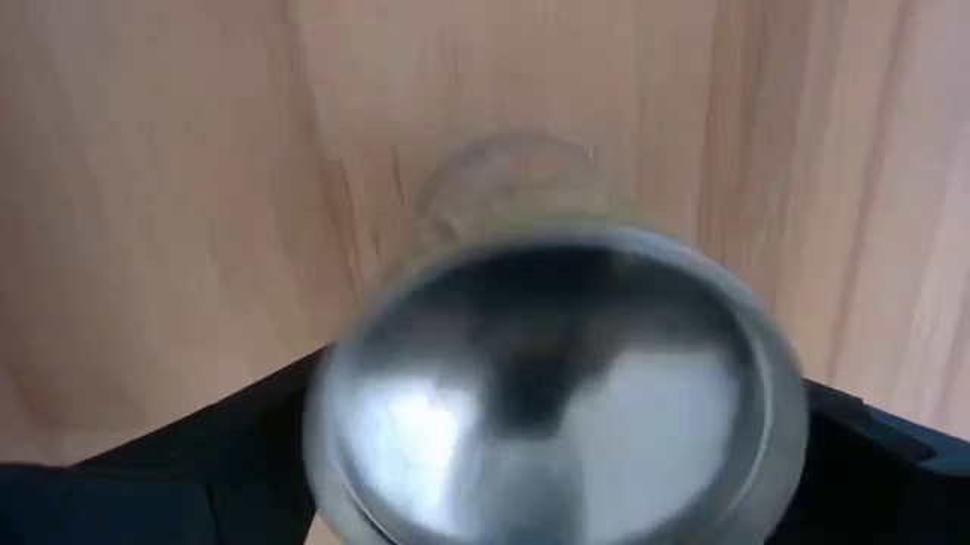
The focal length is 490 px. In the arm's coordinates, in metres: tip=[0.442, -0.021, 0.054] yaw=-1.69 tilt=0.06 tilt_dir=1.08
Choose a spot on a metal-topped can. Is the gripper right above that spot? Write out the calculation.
Metal-topped can: pixel (552, 377)
Going straight down, the gripper lands at: (527, 358)
Offset right in the picture ≈ 0.002 m
Offset up in the picture ≈ 0.018 m, ignoring height (the point only appears below the landing spot because of the viewpoint)
Picture right, in the arm's axes = (cos(yaw), sin(yaw)) = (cos(-1.69), sin(-1.69)) = (-0.119, -0.993)
Picture up, in the arm's axes = (-sin(yaw), cos(yaw)) = (0.993, -0.119)
Move = offset right * picture right + offset up * picture up = 0.002 * (-0.119, -0.993) + 0.018 * (0.993, -0.119) = (0.018, -0.004) m
Target = tip + move = (0.442, -0.021) + (0.018, -0.004) = (0.460, -0.025) m
Length of the move = sqrt(0.018^2 + (-0.004)^2) = 0.018 m
Lined up (within 0.02 m)? 0.018 < 0.02, so yes
